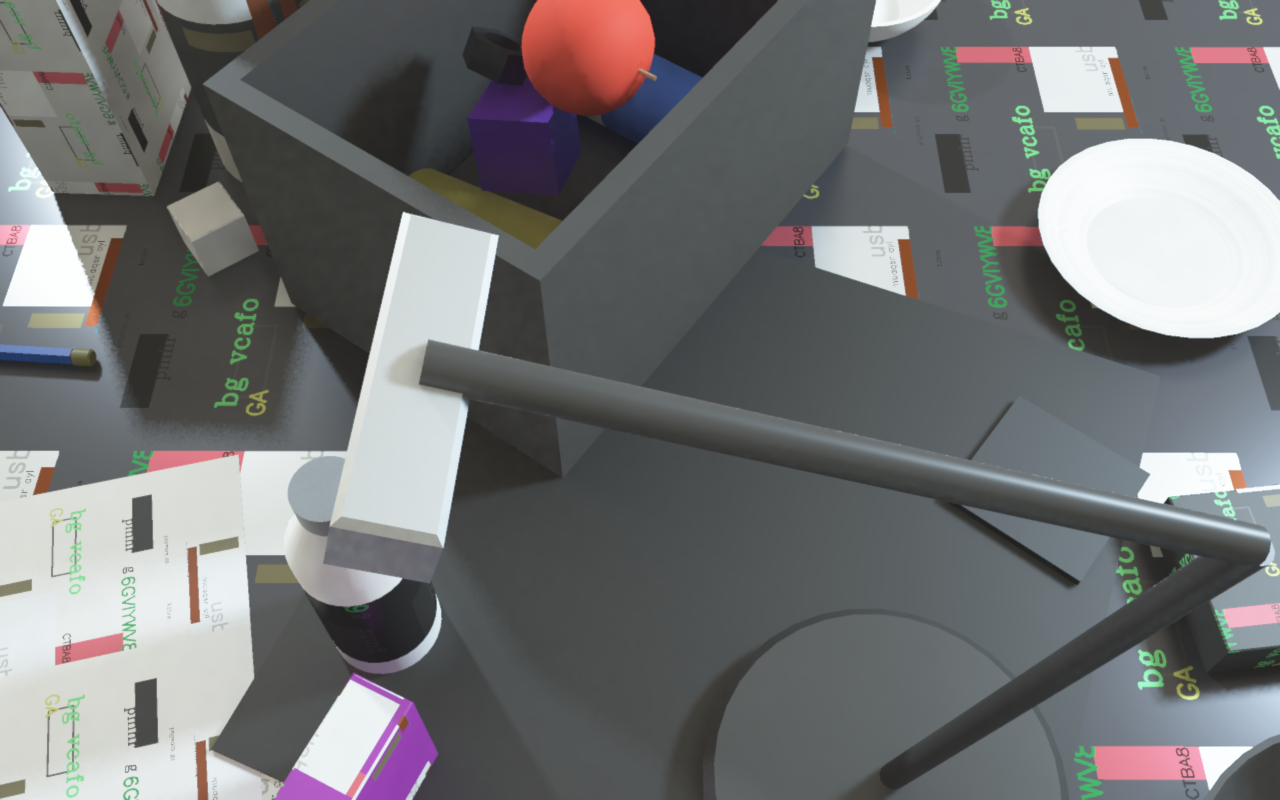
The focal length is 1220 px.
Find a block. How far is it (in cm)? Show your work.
Pixel: (522, 141)
Endpoints: (519, 85), (529, 193)
Apparent size = sqrt((529 - 519)**2 + (193 - 85)**2) = 108 px
Actual size ~ 5.8 cm
Distance = focal length * actual size / apparent size = 1220 * 5.8 / 108 = 65.5 cm
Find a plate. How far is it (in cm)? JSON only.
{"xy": [1165, 237], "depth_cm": 73.5}
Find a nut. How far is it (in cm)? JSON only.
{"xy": [495, 56], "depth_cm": 64.3}
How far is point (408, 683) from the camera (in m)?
0.59
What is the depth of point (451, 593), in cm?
61.4
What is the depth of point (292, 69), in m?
0.60
